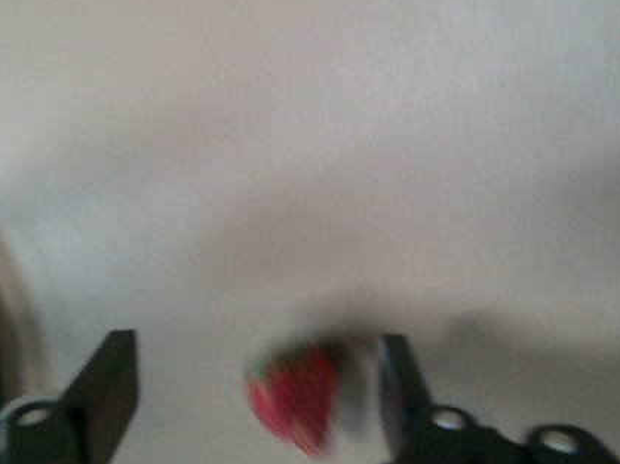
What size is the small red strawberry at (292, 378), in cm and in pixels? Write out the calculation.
Actual size ≈ 3.2 cm
Edge pixels: (282, 440), (298, 345)
Apparent size = √((298 − 282)² + (440 − 345)²) = 96 px
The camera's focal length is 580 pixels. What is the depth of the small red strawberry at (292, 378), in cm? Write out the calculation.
Depth = focal length × actual size / apparent size = 580 × 3.2 / 96 = 19.3 cm
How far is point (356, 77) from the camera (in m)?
0.19
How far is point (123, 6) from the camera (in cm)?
25.2
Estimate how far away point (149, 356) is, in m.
0.27
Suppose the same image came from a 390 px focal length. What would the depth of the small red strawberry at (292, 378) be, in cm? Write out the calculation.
Depth = focal length × actual size / apparent size = 390 × 3.2 / 96 = 13.0 cm
